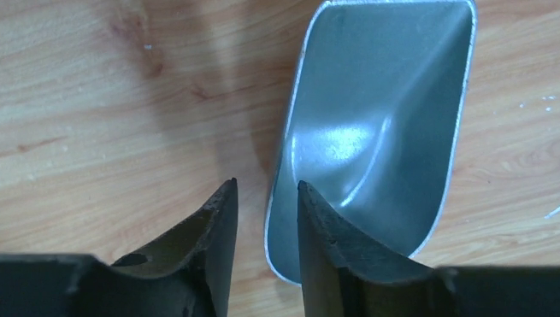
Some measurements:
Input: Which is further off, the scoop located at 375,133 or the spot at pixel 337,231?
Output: It's the scoop located at 375,133.
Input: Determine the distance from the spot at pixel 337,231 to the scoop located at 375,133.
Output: approx 8.9 cm
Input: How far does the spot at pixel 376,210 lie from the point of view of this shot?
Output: 19.2 cm from the camera.
